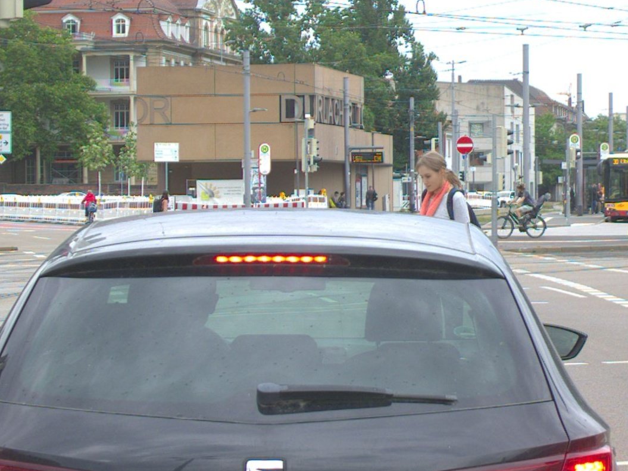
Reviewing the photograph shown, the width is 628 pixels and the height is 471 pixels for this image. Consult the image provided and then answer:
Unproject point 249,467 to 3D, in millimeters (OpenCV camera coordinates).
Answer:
(-135, 482, 4275)

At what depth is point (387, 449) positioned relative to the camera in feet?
14.1

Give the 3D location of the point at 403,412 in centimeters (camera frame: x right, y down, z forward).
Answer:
(19, 38, 438)

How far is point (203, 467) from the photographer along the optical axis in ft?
13.7

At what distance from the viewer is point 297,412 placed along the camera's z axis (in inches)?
167

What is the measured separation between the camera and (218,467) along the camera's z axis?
4.28 m

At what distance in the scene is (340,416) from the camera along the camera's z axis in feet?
14.1

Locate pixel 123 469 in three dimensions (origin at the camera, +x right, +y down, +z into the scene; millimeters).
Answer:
(-392, 479, 4220)

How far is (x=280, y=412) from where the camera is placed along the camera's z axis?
4291 millimetres

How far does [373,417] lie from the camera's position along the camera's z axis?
14.2 ft

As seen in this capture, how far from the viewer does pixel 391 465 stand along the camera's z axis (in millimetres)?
4222

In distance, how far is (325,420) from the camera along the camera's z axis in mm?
4269
